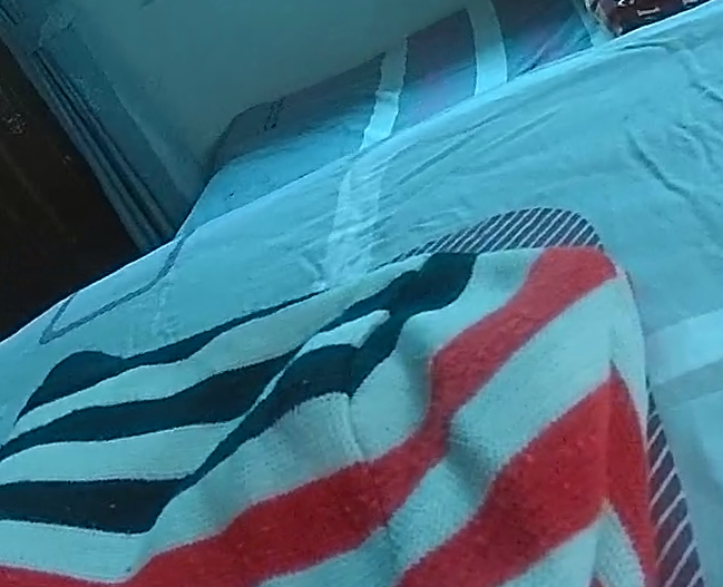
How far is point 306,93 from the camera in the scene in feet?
6.018

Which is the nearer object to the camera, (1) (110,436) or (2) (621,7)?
(1) (110,436)

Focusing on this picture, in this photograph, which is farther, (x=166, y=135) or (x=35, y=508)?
(x=166, y=135)

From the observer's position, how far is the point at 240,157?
167.0 centimetres

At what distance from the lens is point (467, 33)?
5.401 feet

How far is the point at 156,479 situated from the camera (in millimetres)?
224

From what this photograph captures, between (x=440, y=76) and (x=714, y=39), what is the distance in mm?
1178

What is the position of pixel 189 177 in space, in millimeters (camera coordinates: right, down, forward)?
(-412, -289, 1961)

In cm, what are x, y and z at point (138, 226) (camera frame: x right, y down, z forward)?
(-54.6, -18.0, 199.3)

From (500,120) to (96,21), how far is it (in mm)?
1735

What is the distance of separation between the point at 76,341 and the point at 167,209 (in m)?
1.529

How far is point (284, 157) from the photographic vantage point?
60.37 inches

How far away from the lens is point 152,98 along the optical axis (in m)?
1.945

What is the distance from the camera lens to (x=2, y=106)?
1983 mm

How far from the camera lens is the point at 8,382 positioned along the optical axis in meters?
0.474

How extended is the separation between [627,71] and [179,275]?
252 mm

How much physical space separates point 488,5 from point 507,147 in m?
1.490

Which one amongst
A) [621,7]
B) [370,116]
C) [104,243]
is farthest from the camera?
[104,243]

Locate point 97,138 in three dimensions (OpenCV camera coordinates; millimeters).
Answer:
(-627, -389, 1893)

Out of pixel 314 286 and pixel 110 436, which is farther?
pixel 314 286

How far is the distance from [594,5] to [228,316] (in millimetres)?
983

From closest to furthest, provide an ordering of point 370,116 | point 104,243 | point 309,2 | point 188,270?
point 188,270 → point 370,116 → point 309,2 → point 104,243

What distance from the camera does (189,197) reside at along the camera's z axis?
1932mm
